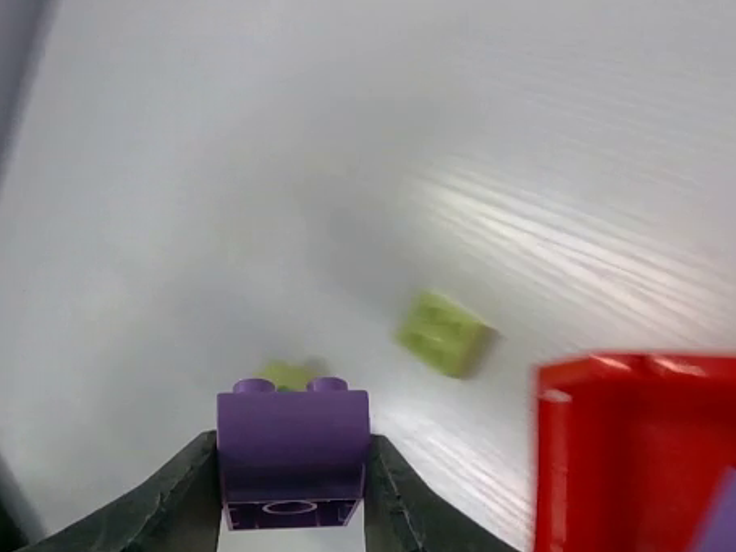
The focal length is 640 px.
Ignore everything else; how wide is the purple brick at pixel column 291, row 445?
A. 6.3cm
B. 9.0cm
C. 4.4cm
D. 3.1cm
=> D
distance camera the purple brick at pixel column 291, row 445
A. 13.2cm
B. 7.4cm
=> A
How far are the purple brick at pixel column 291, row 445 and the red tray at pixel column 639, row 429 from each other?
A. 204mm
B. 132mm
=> A
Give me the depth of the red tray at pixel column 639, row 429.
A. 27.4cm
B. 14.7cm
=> A
